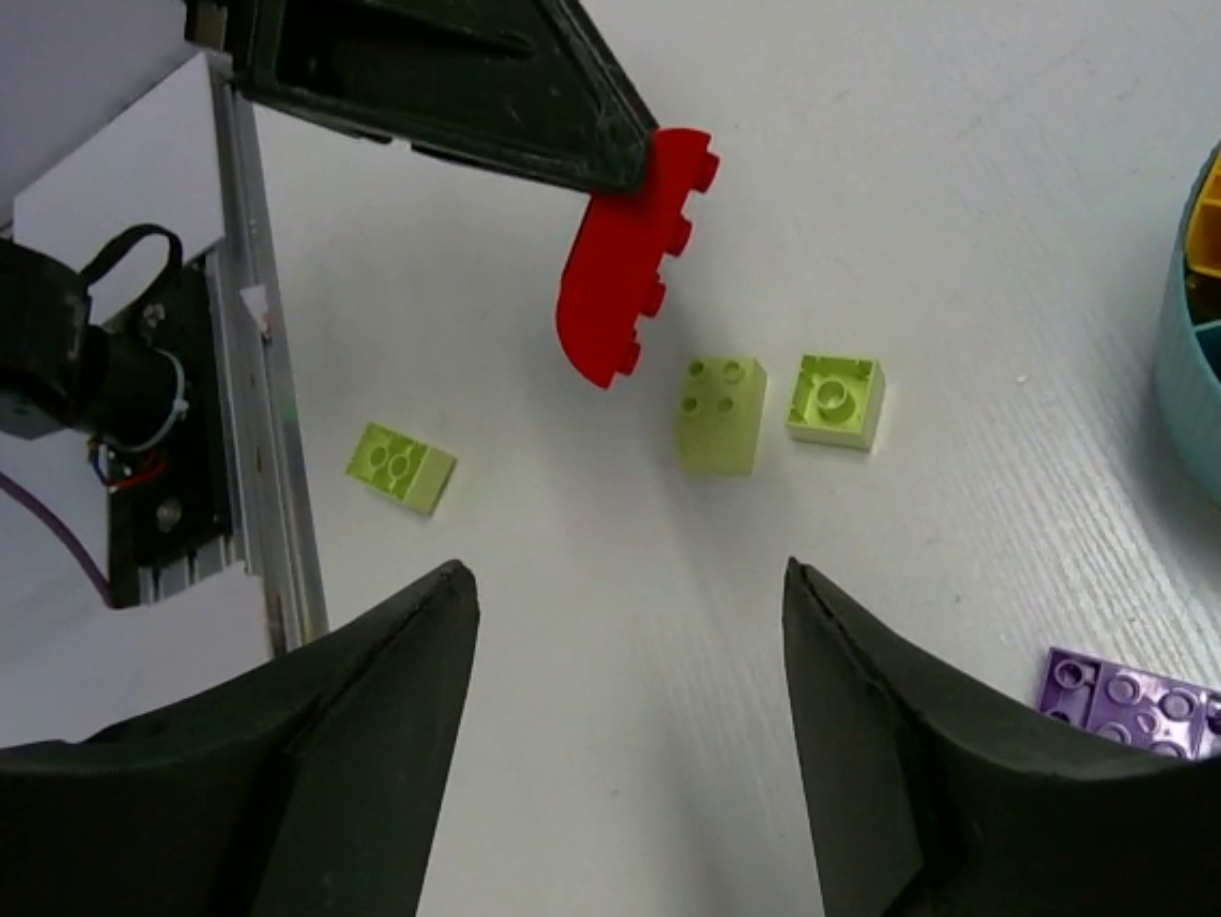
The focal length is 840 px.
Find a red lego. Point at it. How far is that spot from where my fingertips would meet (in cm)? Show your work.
Where the fingertips would meet: pixel (629, 581), depth ≈ 14.9 cm
Red lego: pixel (609, 288), depth ≈ 19.6 cm
Ahead = object depth - fingertip depth = 19.6 - 14.9 = 4.7 cm
Right of the fingertips ≈ -0.7 cm
Down from the fingertips ≈ -6.3 cm
Distance = sqrt(ahead^2 + right^2 + down^2) = sqrt(4.7^2 + (-0.7)^2 + (-6.3)^2) = 7.9 cm
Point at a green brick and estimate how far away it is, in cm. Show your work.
Location: (722, 388)
Opposite edges: (711, 475), (727, 358)
Size in the image = sqrt((727 - 711)^2 + (475 - 358)^2) = 118 px
Physical size ≈ 5.0 cm
Distance = focal length * physical size / size in the image = 840 * 5.0 / 118 = 35.6 cm
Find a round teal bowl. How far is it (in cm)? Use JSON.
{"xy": [1213, 367], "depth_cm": 23.1}
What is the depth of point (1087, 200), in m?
0.334
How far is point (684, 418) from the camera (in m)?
0.361
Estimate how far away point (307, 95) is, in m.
0.175
